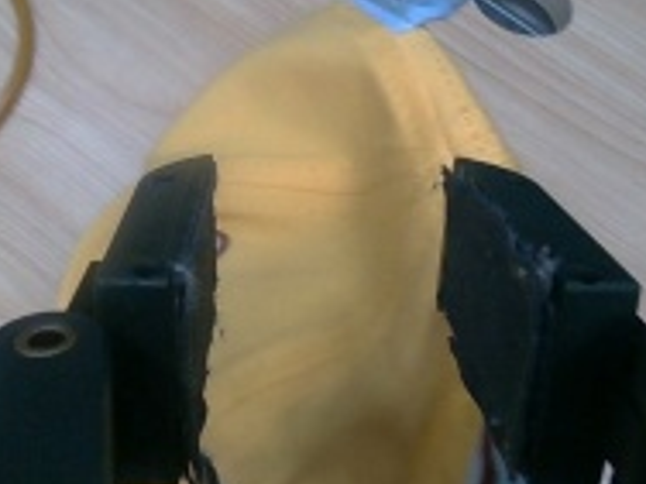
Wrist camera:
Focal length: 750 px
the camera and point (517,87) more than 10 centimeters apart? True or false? True.
